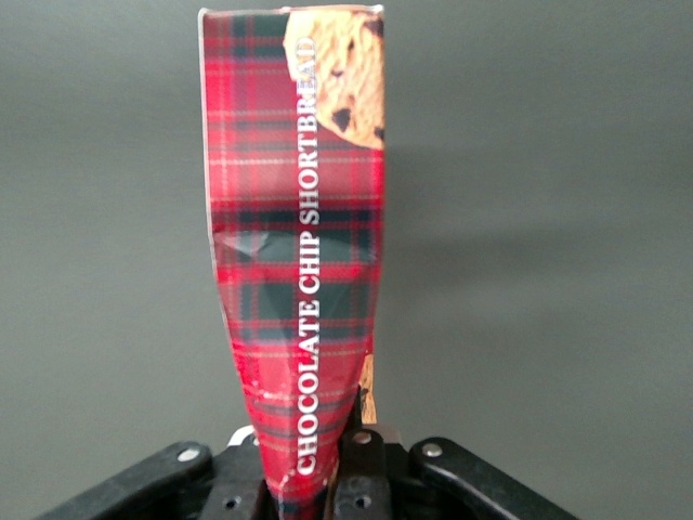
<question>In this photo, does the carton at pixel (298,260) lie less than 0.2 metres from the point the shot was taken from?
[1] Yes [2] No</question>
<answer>1</answer>
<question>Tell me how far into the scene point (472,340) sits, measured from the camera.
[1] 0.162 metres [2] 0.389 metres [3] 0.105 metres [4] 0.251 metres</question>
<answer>4</answer>
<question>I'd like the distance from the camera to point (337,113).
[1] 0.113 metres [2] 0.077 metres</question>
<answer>2</answer>
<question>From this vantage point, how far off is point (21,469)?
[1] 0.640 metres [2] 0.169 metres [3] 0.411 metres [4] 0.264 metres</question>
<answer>4</answer>
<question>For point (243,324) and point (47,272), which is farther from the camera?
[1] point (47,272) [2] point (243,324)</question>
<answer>1</answer>
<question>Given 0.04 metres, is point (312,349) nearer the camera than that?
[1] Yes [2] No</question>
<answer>2</answer>
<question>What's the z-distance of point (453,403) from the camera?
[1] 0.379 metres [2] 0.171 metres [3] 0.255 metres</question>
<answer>3</answer>
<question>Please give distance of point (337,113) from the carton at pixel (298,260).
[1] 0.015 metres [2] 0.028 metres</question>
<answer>2</answer>
